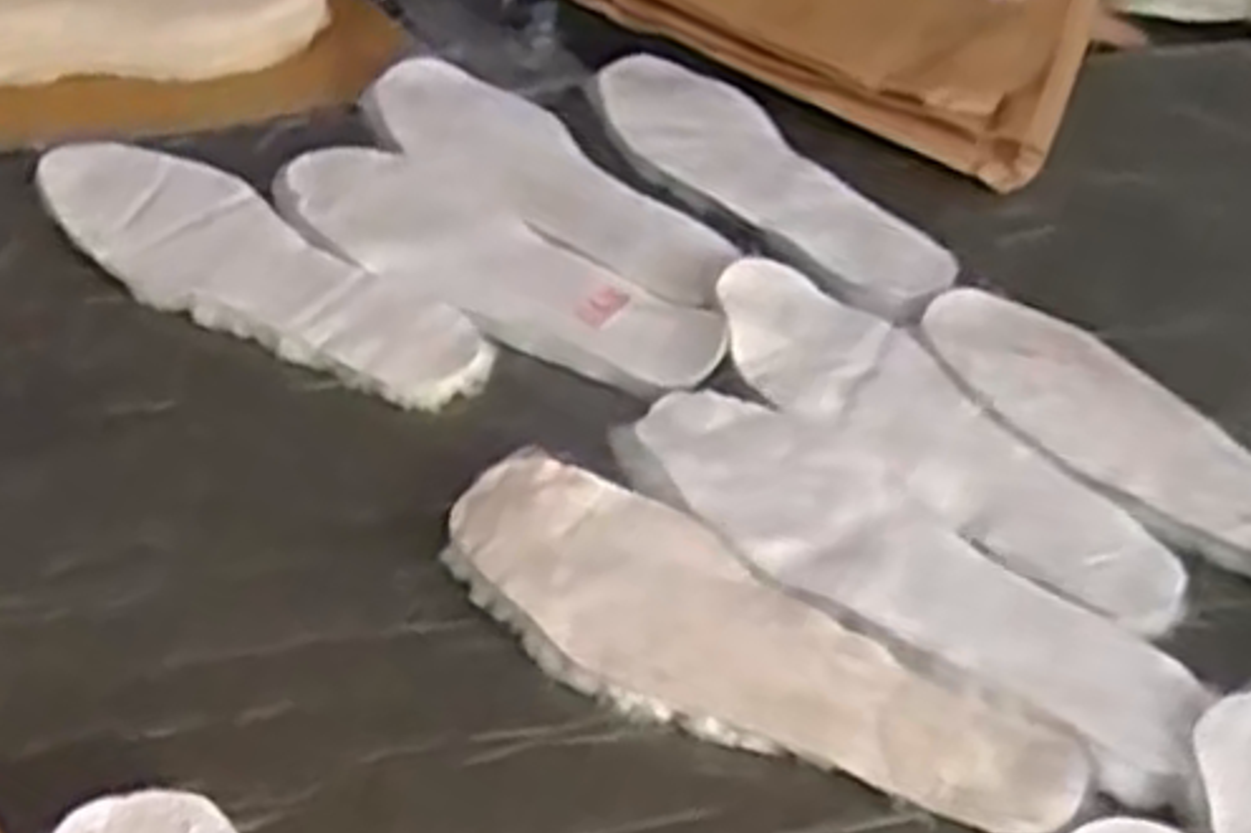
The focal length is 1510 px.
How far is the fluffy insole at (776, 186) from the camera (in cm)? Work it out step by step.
Opposite edges: (600, 68), (947, 289)
True span ≈ 22.7 cm
Apparent span = √((947 − 600)² + (289 − 68)²) = 411 px
Distance from the camera = focal length × true span ÷ apparent span = 1510 × 22.7 ÷ 411 = 83.4 cm
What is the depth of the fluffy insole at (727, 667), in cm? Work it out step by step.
Opposite edges: (452, 513), (1070, 821)
True span ≈ 26.3 cm
Apparent span = √((1070 − 452)² + (821 − 513)²) = 690 px
Distance from the camera = focal length × true span ÷ apparent span = 1510 × 26.3 ÷ 690 = 57.6 cm
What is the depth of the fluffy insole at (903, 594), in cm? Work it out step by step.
Opposite edges: (621, 426), (1201, 812)
True span ≈ 28.3 cm
Apparent span = √((1201 − 621)² + (812 − 426)²) = 697 px
Distance from the camera = focal length × true span ÷ apparent span = 1510 × 28.3 ÷ 697 = 61.3 cm
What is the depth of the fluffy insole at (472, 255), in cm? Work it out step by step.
Opposite edges: (289, 165), (708, 378)
True span ≈ 23.4 cm
Apparent span = √((708 − 289)² + (378 − 165)²) = 470 px
Distance from the camera = focal length × true span ÷ apparent span = 1510 × 23.4 ÷ 470 = 75.2 cm
